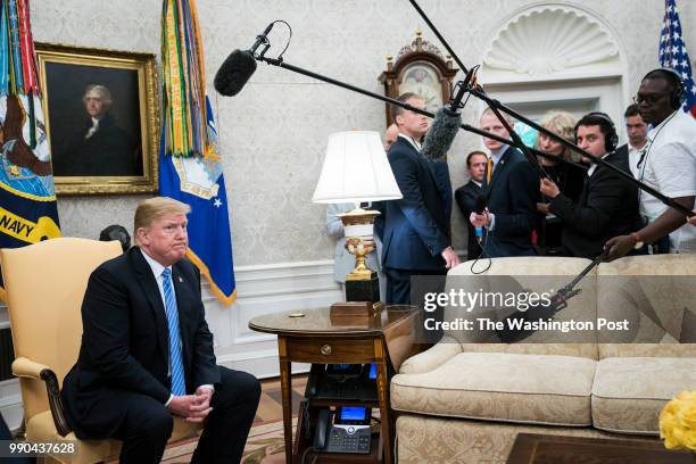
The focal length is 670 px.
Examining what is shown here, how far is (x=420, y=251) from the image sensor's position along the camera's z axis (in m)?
3.48

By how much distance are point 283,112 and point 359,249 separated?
84.6 inches

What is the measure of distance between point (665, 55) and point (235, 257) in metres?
3.51

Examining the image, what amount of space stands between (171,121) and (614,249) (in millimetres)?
2673

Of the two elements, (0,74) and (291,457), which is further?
(0,74)

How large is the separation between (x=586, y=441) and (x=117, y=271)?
163cm

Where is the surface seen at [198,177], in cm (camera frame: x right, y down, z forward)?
(-96, -35, 428)

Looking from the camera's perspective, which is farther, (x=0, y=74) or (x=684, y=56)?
(x=684, y=56)

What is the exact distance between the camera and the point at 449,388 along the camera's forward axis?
2.56m

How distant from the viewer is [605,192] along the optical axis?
300 centimetres

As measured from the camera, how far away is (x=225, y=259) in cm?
442

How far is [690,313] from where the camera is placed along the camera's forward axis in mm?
2822

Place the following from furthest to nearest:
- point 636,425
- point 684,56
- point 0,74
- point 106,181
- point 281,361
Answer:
1. point 684,56
2. point 106,181
3. point 0,74
4. point 281,361
5. point 636,425

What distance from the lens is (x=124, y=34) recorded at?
4.27 meters

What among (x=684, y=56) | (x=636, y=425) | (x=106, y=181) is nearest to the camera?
(x=636, y=425)

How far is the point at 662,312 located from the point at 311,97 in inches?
113

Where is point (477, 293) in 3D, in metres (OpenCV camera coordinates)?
(0.61, 0.29, 3.15)

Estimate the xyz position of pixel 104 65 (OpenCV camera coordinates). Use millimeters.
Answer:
(-1519, -1038, 4164)

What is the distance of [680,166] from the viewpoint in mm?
2744

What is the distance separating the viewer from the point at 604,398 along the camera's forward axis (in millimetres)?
2354

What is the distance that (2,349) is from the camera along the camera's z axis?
3602 millimetres

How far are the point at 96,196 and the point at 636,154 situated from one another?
326 centimetres

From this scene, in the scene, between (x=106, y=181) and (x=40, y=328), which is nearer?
(x=40, y=328)
